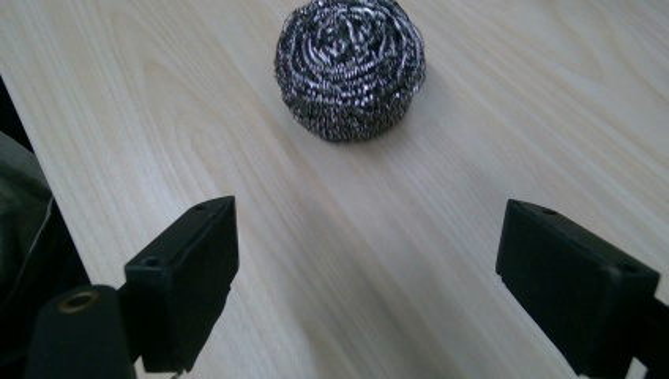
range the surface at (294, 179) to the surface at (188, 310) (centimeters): 9.3
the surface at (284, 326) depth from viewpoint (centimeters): 13.9
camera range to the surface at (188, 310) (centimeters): 6.8
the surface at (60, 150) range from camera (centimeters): 17.0
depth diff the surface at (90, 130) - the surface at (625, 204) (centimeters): 3.3
